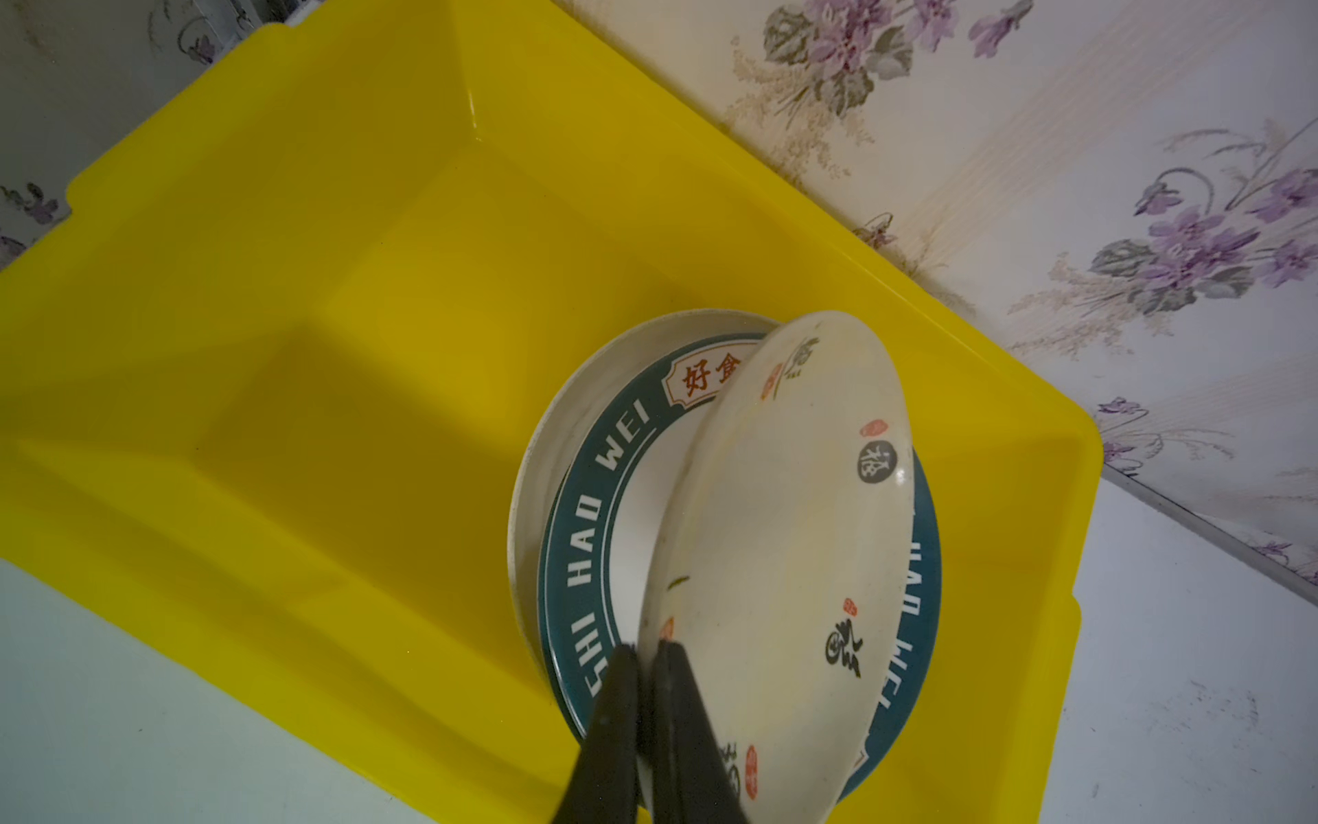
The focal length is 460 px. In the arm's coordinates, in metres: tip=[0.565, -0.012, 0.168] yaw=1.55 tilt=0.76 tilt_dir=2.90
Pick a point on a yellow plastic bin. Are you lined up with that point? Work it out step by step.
Yellow plastic bin: pixel (313, 304)
Where the gripper would land if lowered straight down: (601, 616)
Error right in the picture ~ -0.141 m
Error up in the picture ~ 0.131 m
Picture right, in the arm's axes = (cos(yaw), sin(yaw)) = (cos(1.55), sin(1.55)) = (0.021, 1.000)
Picture up, in the arm's axes = (-sin(yaw), cos(yaw)) = (-1.000, 0.021)
Move = error right * picture right + error up * picture up = -0.141 * (0.021, 1.000) + 0.131 * (-1.000, 0.021) = (-0.134, -0.138) m
Goal = tip + move = (0.565, -0.012) + (-0.134, -0.138) = (0.431, -0.150) m
Length of the move = sqrt((-0.134)**2 + (-0.138)**2) = 0.192 m
Lined up (within 0.02 m)? 0.192 >= 0.02, so no
